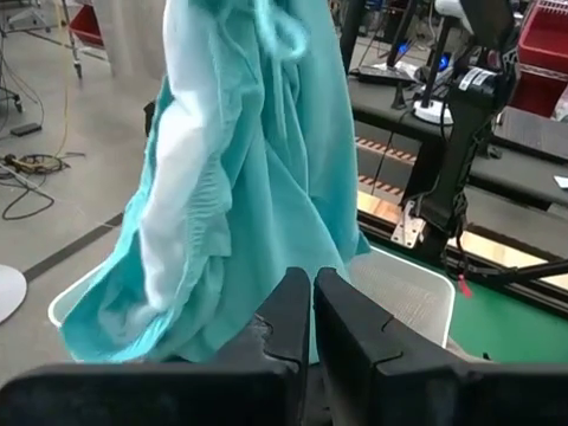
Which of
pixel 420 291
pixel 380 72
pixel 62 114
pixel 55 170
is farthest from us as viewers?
pixel 62 114

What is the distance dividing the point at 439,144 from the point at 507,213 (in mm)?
1931

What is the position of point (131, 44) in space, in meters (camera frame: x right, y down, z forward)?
(-1.244, -1.378, 3.105)

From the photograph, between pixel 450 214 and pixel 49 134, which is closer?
pixel 450 214

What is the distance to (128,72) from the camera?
327.6 centimetres

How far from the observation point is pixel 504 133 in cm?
128.7

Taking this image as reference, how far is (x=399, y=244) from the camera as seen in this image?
855 mm

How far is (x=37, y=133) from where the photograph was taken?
2.728 metres

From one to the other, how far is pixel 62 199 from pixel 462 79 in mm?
2225

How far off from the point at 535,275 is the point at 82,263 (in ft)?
5.934

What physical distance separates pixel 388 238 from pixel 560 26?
216.4 cm

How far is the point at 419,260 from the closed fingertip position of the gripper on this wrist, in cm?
80.5

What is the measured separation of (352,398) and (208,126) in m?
0.096

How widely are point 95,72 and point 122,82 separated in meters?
0.411

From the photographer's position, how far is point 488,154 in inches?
46.74

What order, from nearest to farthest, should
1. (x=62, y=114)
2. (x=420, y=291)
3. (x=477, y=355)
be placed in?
(x=420, y=291) → (x=477, y=355) → (x=62, y=114)

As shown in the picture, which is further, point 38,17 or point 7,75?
point 38,17

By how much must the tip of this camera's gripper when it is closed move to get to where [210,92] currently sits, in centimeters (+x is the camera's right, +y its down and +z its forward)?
(-3.3, -6.2, 2.2)

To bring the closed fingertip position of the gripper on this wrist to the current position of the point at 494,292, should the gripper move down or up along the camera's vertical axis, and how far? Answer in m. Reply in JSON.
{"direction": "down", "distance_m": 0.146}

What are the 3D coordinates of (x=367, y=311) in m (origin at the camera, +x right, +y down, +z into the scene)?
(0.016, 0.019, 0.076)

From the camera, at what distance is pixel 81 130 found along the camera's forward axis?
2.820 meters

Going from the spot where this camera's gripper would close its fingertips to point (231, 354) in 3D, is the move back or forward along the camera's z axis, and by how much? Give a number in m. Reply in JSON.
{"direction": "back", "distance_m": 0.051}

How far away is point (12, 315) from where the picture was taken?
1526 mm

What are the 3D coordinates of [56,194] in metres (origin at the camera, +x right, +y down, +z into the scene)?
(-1.336, -0.107, 2.209)

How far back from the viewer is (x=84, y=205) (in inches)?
85.10

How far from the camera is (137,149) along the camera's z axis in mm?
2705
